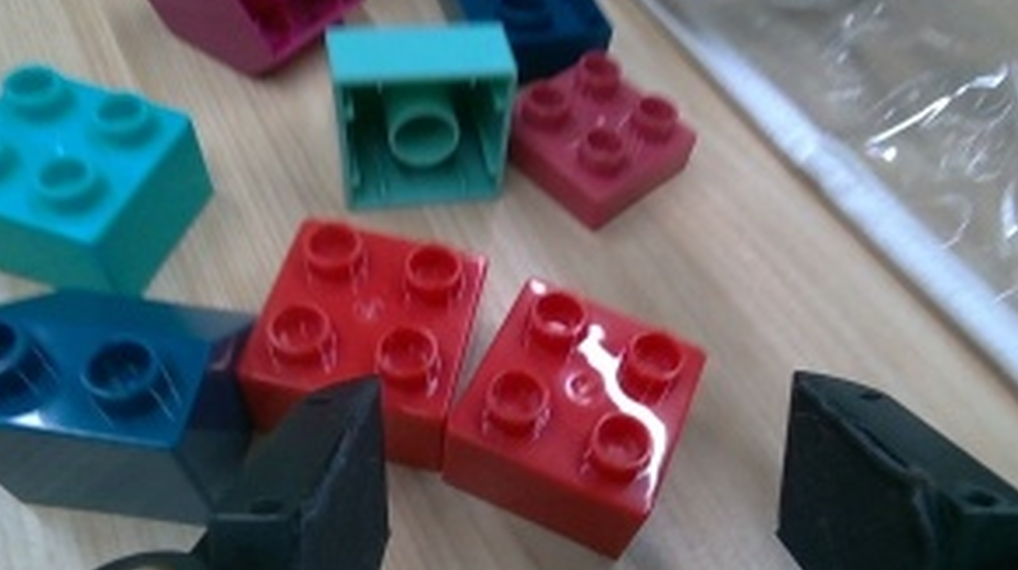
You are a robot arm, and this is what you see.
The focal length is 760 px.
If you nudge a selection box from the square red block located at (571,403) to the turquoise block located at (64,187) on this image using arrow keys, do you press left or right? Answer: Left.
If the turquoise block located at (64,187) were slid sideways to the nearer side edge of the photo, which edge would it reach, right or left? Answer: Left.
